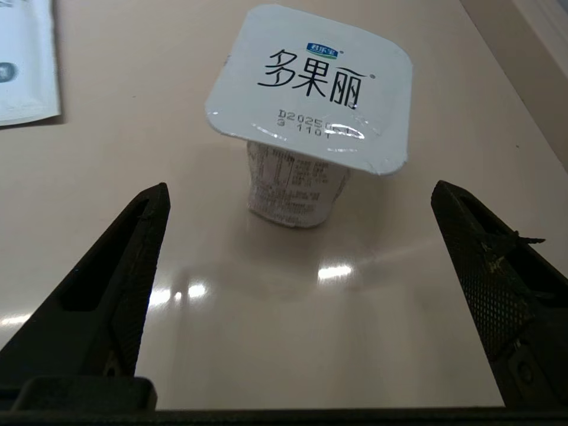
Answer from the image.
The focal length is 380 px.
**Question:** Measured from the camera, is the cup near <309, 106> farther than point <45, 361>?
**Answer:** Yep

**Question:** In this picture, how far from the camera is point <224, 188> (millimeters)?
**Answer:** 181 millimeters

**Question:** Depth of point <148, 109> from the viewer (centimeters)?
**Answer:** 19.8 centimeters

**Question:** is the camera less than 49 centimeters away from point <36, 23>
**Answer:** Yep

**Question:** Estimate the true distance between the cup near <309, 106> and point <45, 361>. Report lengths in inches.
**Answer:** 3.9 inches

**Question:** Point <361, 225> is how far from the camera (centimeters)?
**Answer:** 18.1 centimeters

